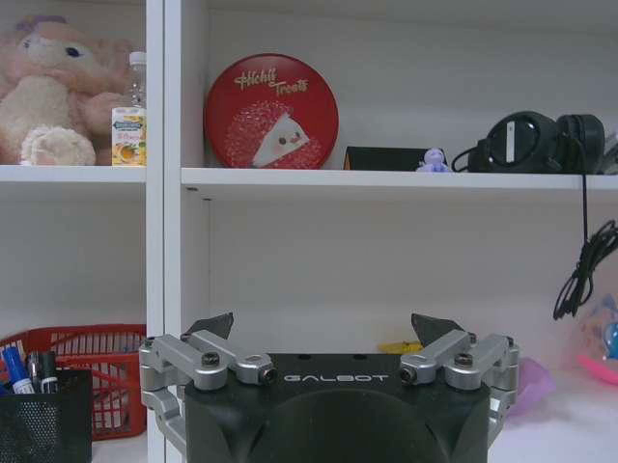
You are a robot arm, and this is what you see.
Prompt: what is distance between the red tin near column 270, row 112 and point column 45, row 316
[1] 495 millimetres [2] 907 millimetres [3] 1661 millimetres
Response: 1

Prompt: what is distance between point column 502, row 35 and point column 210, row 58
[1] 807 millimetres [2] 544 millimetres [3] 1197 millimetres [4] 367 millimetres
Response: 2

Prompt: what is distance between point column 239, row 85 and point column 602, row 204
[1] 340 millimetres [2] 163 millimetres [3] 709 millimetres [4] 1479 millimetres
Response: 3

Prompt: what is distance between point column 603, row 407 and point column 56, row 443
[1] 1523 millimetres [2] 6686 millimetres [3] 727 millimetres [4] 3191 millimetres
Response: 3

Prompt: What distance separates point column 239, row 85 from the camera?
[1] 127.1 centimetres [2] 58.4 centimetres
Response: 2

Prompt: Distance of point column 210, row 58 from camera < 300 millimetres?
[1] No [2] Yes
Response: 1

